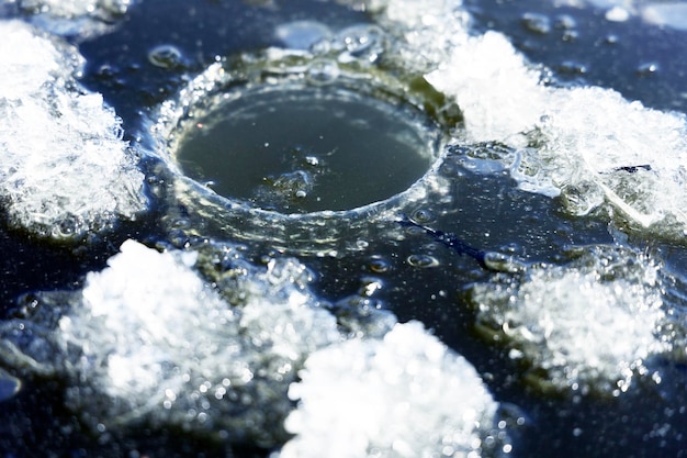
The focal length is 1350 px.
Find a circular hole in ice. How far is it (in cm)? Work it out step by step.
Location: (305, 146)
Edges: (178, 146), (432, 148)
Apparent size = sqrt((432 - 178)^2 + (148 - 146)^2) = 254 px
True size: about 15.2 cm
Distance = focal length * true size / apparent size = 1350 * 15.2 / 254 = 80.8 cm
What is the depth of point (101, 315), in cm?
68.2
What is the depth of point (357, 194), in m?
0.77
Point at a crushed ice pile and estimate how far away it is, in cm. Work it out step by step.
Location: (578, 319)
Edges: (477, 321), (664, 316)
Apparent size = sqrt((664 - 477)^2 + (321 - 316)^2) = 187 px
True size: about 9.6 cm
Distance = focal length * true size / apparent size = 1350 * 9.6 / 187 = 69.3 cm
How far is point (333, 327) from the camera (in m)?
0.69
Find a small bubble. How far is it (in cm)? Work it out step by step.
Location: (302, 34)
Edges: (276, 35), (330, 32)
Apparent size = sqrt((330 - 276)^2 + (35 - 32)^2) = 54 px
True size: about 3.7 cm
Distance = focal length * true size / apparent size = 1350 * 3.7 / 54 = 92.5 cm
